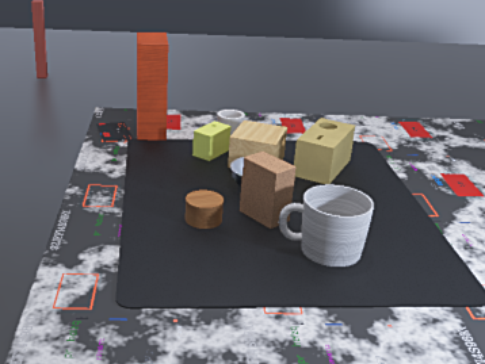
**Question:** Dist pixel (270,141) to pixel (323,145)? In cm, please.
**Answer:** approximately 8.4 cm

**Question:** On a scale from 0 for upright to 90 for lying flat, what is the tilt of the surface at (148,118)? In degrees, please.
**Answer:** approximately 0 deg

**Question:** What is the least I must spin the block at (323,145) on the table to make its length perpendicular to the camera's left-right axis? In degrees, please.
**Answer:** approximately 23 deg

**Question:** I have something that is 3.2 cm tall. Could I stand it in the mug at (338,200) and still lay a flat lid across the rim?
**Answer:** yes

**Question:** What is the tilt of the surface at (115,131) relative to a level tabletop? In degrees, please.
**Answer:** approximately 0 deg

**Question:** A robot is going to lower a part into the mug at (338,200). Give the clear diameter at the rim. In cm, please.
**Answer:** approximately 8.2 cm

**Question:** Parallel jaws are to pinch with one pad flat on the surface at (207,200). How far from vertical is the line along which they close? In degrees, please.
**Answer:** approximately 1 deg

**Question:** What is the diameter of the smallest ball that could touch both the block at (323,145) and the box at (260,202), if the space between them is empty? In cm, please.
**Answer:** approximately 11.9 cm

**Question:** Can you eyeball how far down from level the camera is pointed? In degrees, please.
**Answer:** approximately 26 deg

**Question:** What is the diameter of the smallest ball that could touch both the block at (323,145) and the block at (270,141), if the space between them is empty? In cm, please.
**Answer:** approximately 2.9 cm

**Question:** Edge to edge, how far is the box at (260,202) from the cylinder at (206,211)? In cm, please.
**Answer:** approximately 3.2 cm

